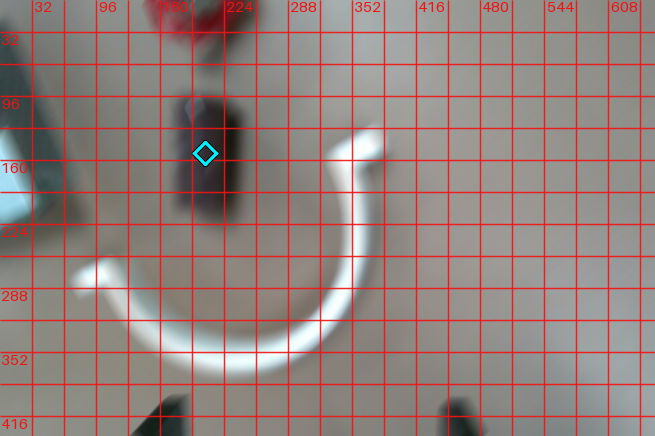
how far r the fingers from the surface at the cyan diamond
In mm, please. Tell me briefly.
approx 154mm

